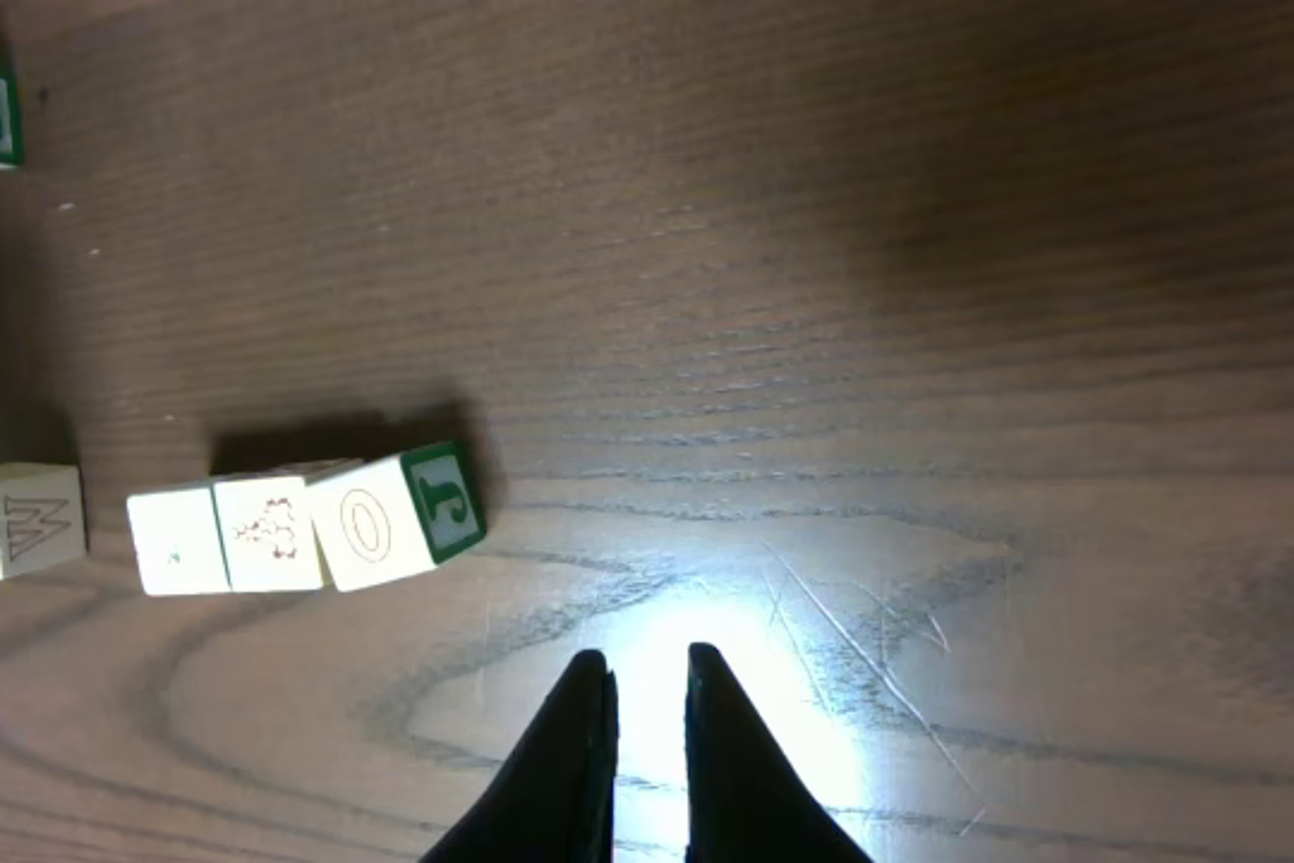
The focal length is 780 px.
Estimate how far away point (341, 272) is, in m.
0.22
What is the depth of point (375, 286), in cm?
22.0
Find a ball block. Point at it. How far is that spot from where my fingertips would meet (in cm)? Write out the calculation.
Where the fingertips would meet: pixel (631, 714), depth: about 9.5 cm
Ball block: pixel (173, 518), depth: about 21.4 cm
Forward = object depth - fingertip depth = 21.4 - 9.5 = 11.9 cm
Right of the fingertips: about -12.7 cm
Down from the fingertips: about -1.0 cm
Distance = sqrt(forward^2 + right^2 + down^2) = sqrt(11.9^2 + (-12.7)^2 + (-1.0)^2) = 17.4 cm
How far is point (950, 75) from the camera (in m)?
0.17
